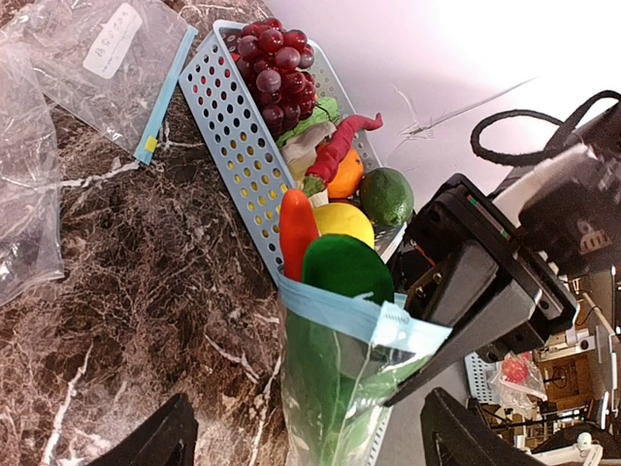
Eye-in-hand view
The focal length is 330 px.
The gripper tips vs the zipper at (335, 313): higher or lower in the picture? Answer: In the picture, the gripper tips appear lower than the zipper at (335, 313).
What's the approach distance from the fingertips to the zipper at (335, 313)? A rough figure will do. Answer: 4 centimetres along the approach axis.
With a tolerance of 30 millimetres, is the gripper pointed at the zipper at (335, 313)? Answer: Yep.
